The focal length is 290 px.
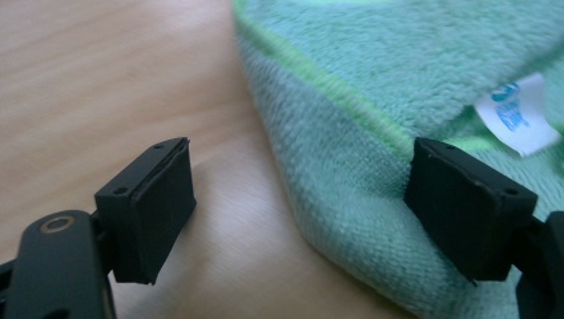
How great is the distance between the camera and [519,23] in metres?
0.12

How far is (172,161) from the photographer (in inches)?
3.03

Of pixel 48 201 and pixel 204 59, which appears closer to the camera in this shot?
pixel 48 201

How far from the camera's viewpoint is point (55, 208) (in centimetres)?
10.0

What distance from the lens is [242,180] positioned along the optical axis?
0.11m

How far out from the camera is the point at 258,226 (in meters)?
0.10

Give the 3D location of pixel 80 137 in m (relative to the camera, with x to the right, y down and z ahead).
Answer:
(-0.078, -0.009, 0.110)

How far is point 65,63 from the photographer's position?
124 mm

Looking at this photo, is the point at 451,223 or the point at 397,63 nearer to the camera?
the point at 451,223

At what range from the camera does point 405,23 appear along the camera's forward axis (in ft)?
0.39

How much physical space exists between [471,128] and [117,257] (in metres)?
0.11

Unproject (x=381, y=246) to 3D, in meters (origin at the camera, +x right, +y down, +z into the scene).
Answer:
(0.028, 0.024, 0.081)

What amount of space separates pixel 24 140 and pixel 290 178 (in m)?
0.10

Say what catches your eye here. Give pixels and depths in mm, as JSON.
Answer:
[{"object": "white label", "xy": [518, 114], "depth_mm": 101}, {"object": "cloth", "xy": [346, 166], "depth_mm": 92}]

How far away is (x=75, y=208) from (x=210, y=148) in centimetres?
5.1

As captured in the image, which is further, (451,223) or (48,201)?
(48,201)

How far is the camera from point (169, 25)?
0.13 m

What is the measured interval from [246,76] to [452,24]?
88mm
